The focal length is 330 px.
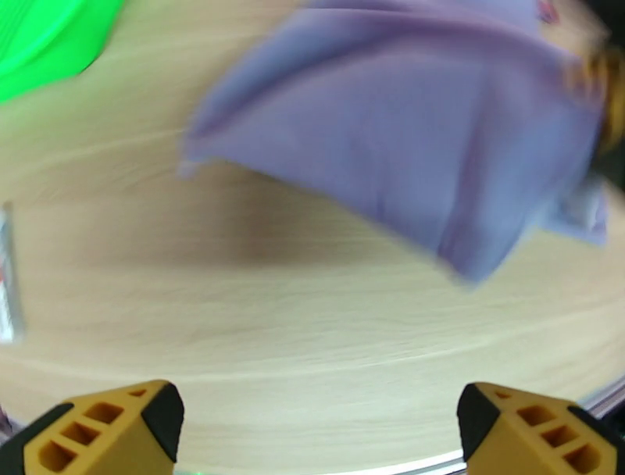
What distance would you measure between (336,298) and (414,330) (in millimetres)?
63

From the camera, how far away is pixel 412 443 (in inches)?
8.73

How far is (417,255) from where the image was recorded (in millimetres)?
229

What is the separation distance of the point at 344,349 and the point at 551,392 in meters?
0.233

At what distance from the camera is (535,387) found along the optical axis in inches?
9.20

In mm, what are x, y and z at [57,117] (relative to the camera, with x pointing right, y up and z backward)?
(-245, 120, -211)

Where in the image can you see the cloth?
(406, 141)

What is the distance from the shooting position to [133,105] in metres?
0.218

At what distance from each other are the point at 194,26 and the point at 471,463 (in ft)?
1.114

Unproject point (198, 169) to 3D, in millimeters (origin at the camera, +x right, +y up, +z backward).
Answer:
(-84, 54, -220)

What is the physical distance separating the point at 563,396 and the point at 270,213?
34.7 centimetres

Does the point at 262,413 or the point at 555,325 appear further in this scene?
the point at 555,325

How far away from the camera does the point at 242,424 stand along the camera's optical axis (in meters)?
0.213

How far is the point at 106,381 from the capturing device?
205 mm

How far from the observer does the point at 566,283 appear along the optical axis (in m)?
0.242

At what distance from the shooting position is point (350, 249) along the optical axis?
0.226 m
